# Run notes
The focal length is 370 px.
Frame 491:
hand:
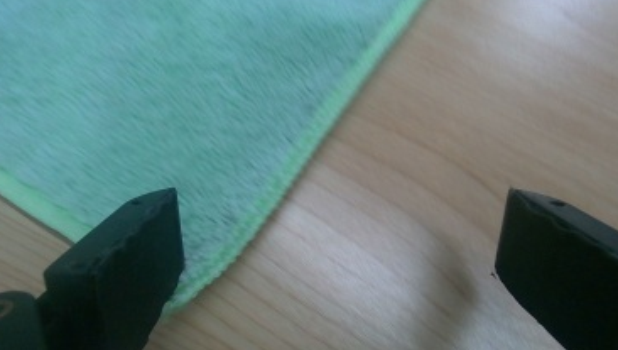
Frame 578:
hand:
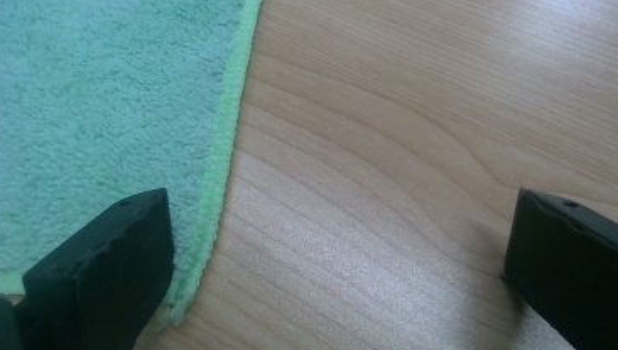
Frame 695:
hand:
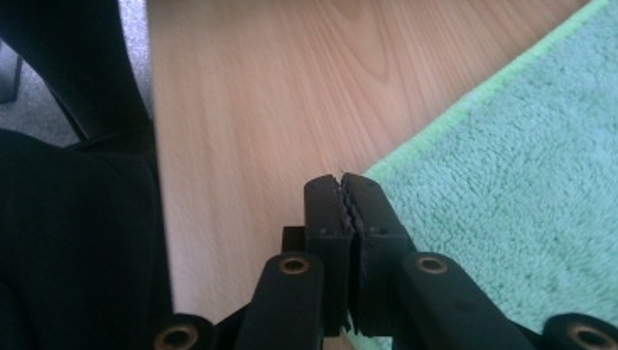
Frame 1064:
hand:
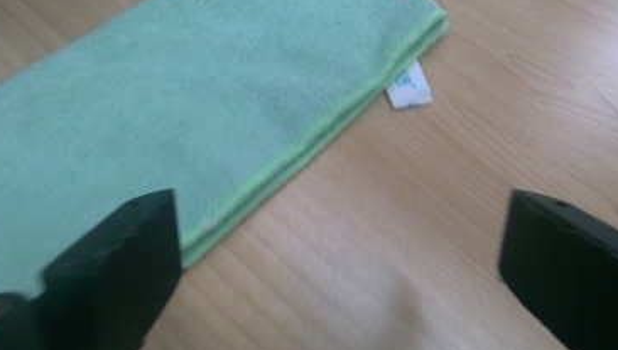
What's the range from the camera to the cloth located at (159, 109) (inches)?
6.7 inches
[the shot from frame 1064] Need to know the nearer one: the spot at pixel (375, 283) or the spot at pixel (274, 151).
The spot at pixel (375, 283)
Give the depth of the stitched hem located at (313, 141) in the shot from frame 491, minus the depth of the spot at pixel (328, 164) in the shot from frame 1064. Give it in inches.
-1.4 inches
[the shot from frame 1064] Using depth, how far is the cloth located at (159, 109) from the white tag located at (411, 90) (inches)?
4.7 inches
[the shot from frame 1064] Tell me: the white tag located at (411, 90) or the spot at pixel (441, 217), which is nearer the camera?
The spot at pixel (441, 217)
